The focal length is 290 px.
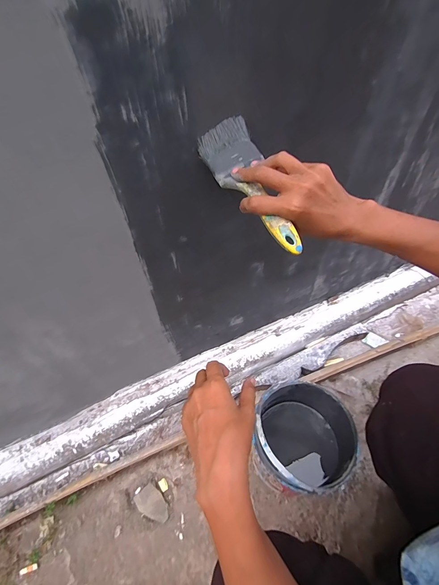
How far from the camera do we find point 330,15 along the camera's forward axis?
341 mm

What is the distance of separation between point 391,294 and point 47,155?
87.9 centimetres

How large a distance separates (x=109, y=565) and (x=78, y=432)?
10.04 inches

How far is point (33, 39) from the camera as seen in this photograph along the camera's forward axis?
0.255 m

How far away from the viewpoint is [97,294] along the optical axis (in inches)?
18.65

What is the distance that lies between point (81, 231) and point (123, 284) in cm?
11.1

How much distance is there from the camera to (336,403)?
558 mm

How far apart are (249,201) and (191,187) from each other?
0.401ft

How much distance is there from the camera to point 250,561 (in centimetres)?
24.0

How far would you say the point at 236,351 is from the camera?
74.5cm

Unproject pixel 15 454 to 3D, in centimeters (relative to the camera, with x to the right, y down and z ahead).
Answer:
(-43.9, 34.9, 63.2)

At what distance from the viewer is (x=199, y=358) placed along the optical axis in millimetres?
772

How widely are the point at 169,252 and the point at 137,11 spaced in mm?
286

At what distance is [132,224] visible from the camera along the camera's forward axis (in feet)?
1.362

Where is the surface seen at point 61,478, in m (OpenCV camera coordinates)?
(-0.351, 0.413, 0.650)

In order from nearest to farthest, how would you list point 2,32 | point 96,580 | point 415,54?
point 2,32 → point 415,54 → point 96,580

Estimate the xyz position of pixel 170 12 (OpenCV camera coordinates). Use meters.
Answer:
(-0.046, -0.267, 0.279)

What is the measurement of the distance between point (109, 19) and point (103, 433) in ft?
2.311

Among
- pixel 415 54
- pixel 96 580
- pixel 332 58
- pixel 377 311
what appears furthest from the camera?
pixel 377 311

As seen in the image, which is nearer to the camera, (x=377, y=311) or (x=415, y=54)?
(x=415, y=54)

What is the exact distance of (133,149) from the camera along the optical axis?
34.7 cm

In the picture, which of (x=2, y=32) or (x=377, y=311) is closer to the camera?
(x=2, y=32)

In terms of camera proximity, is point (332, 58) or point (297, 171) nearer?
point (297, 171)
